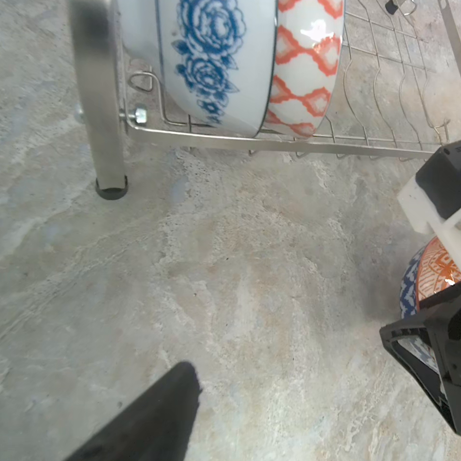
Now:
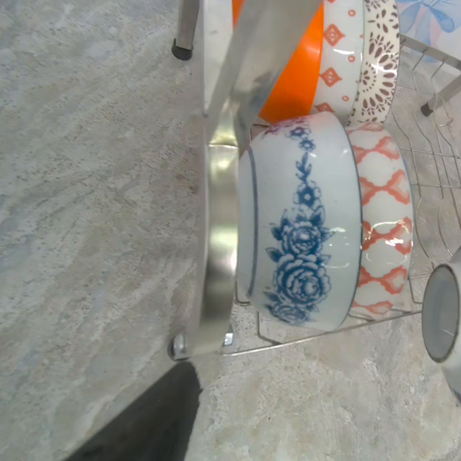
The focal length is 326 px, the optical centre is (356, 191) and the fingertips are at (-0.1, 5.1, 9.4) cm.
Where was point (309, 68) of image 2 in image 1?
out of view
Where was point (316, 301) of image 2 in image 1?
[231, 50]
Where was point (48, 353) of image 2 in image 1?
out of view
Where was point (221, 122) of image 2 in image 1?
out of view
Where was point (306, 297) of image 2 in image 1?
[219, 42]
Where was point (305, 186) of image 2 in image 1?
out of view
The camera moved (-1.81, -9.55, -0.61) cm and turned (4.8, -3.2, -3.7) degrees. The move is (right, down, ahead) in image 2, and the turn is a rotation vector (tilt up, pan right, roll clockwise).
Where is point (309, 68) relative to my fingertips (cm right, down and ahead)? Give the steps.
In image 1: out of view, so can't triangulate
Depth ~ 19.6 cm
Right of the camera ~ -2.8 cm
Down from the camera ~ -6.9 cm
From the fingertips = (right, down, depth) - fingertips = (-2.8, -6.9, 19.6) - (-0.1, 5.1, 9.4) = (-2.7, -12.0, 10.2) cm
Between the fingers? no
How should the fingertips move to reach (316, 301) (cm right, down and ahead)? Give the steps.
In image 1: (231, 50)
Lens distortion: small
With the camera's turn undone = (231, 50) rotated by (-4.8, 3.2, 3.7) degrees = (263, 77)
Disparity in y = 77 - 301 = -224 px
Pixels from centre = 77 - 191 = -114 px
Depth = (focal length * move down - pixels from centre * move ahead) / disparity = (326 * (-9.55) - (-114) * (-0.61)) / (-224) = (-3113.3 - 69.54) / (-224) = -3182.84 / (-224) = 14.2 cm
Right of the camera ~ -1.7 cm
Down from the camera ~ 4.5 cm
From the fingertips = (right, down, depth) - fingertips = (-1.7, 4.5, 14.2) - (-0.1, 5.1, 9.4) = (-1.6, -0.6, 4.8) cm
Between the fingers? no
